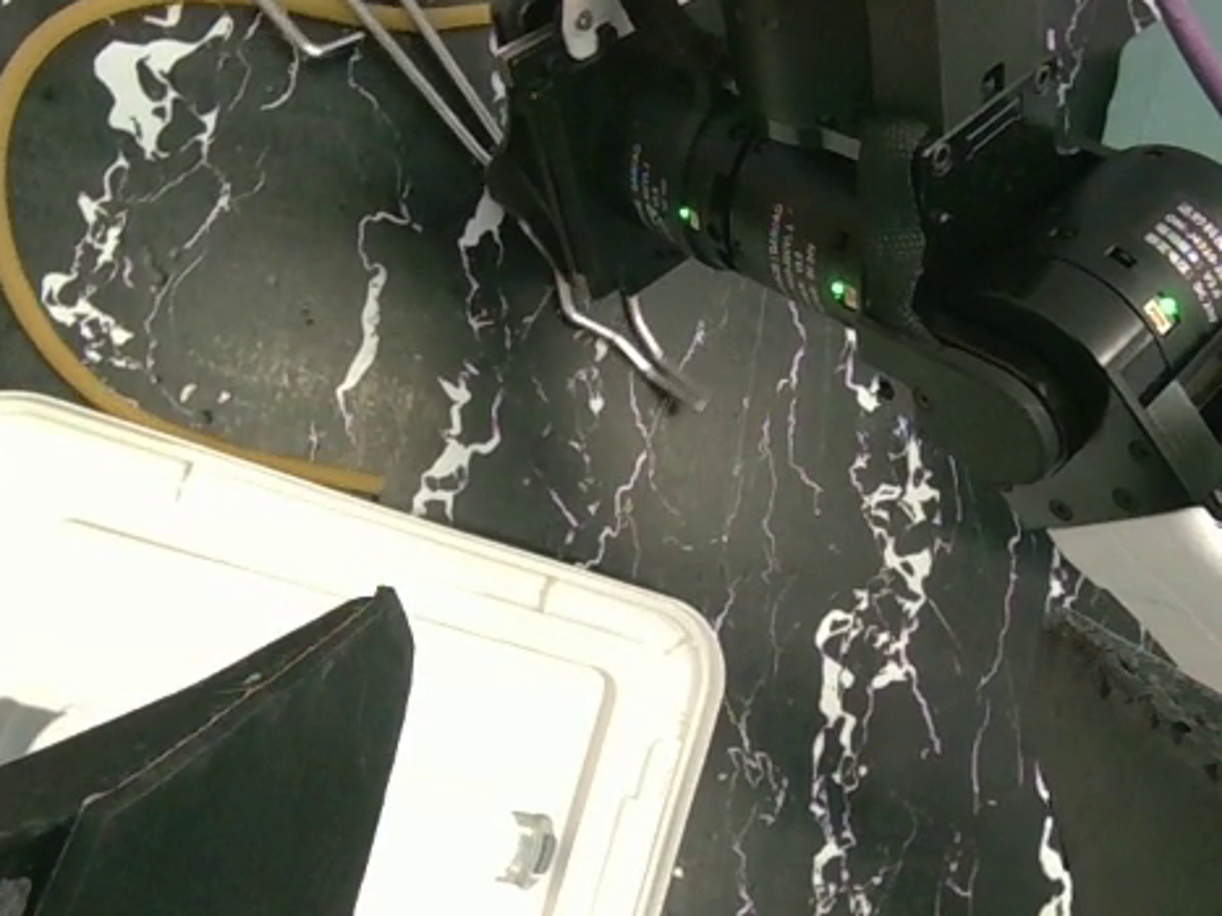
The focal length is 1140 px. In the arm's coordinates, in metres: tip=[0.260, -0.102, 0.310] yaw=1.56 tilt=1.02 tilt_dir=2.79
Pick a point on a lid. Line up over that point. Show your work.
Lid: at (51, 514)
Going straight down, the gripper lands at: (327, 572)
Offset right in the picture: about -0.086 m
Offset up in the picture: about 0.019 m
Picture right, in the arm's axes = (cos(yaw), sin(yaw)) = (cos(1.56), sin(1.56)) = (0.011, 1.000)
Picture up, in the arm's axes = (-sin(yaw), cos(yaw)) = (-1.000, 0.011)
Move = offset right * picture right + offset up * picture up = -0.086 * (0.011, 1.000) + 0.019 * (-1.000, 0.011) = (-0.020, -0.086) m
New position = tip + move = (0.260, -0.102) + (-0.020, -0.086) = (0.240, -0.188) m
Length of the move = sqrt((-0.020)^2 + (-0.086)^2) = 0.088 m
Lined up to begin with (within 0.02 m)? 0.088 >= 0.02, so no
